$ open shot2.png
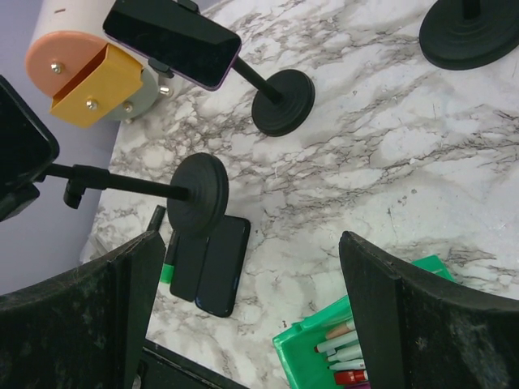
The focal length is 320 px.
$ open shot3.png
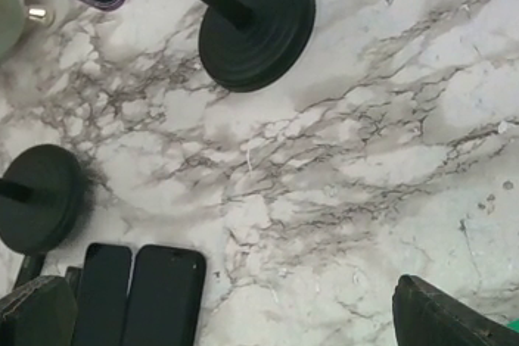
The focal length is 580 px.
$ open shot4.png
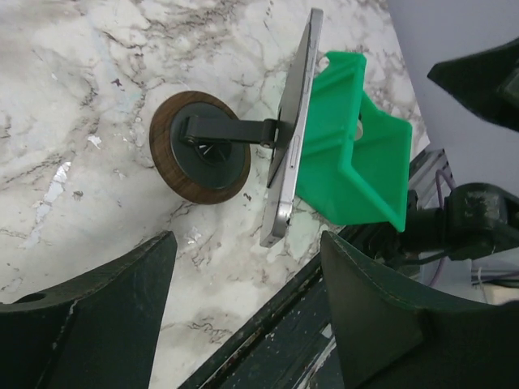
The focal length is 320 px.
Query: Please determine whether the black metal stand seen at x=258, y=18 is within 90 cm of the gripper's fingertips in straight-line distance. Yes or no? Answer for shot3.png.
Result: yes
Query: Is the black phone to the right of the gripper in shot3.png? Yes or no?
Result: no
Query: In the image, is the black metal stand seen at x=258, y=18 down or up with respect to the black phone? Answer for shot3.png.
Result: up
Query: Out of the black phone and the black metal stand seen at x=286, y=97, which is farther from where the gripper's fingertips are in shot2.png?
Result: the black metal stand
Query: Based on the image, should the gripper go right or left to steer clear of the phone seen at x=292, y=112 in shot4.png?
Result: left
